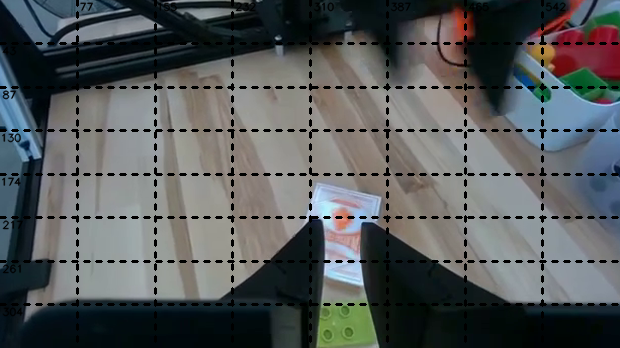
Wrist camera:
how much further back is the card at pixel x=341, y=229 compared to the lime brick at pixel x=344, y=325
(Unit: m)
The card at pixel x=341, y=229 is 0.046 m farther back.

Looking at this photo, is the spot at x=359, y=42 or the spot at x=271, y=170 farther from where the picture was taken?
I think the spot at x=359, y=42.

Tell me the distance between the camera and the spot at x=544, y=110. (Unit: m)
Roughly 0.351 m from the viewpoint.

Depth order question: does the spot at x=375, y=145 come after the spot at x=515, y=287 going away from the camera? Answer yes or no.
Yes

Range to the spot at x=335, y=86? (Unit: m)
Depth: 0.442 m.

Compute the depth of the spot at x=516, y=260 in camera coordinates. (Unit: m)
Depth: 0.305 m.

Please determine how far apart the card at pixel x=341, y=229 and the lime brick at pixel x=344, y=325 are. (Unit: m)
Around 0.082 m.

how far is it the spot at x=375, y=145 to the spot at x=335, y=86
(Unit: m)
approx 0.110 m

